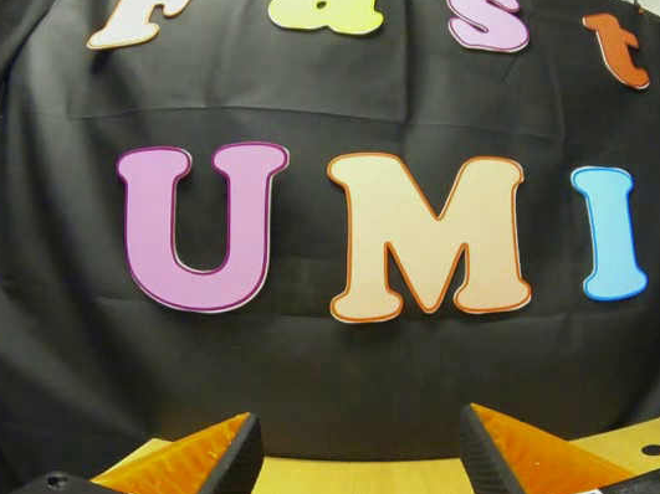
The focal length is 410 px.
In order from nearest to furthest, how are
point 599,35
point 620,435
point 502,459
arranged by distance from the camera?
point 502,459 < point 620,435 < point 599,35

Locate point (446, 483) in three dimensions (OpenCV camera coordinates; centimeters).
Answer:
(18.2, 44.6, 52.7)

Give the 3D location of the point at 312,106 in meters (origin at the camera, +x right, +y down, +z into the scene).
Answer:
(-0.034, -0.281, 0.661)

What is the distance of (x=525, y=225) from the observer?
64.8 centimetres

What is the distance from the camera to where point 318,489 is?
0.526 m

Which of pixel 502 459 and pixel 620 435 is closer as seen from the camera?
pixel 502 459

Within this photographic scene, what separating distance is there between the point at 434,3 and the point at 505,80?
0.832 feet

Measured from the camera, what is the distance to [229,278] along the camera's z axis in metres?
0.625

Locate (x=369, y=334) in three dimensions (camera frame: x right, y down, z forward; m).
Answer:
(0.064, 0.164, 0.638)

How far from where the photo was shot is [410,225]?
640 millimetres

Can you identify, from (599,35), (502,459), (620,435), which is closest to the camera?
(502,459)

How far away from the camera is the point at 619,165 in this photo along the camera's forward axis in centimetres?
64.2

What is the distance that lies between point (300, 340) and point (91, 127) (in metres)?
0.592

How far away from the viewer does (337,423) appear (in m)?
0.641

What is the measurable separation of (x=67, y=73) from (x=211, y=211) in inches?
19.73

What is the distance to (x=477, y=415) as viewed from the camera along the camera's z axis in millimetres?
128

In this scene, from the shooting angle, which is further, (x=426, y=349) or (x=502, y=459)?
(x=426, y=349)

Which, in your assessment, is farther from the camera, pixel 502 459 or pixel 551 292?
pixel 551 292

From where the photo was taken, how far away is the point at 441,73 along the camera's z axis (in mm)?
674

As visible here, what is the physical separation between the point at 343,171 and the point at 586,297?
0.521 metres

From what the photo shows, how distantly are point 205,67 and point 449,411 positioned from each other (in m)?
0.853

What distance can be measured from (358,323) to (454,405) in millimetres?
250

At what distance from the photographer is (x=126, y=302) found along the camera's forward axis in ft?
2.060
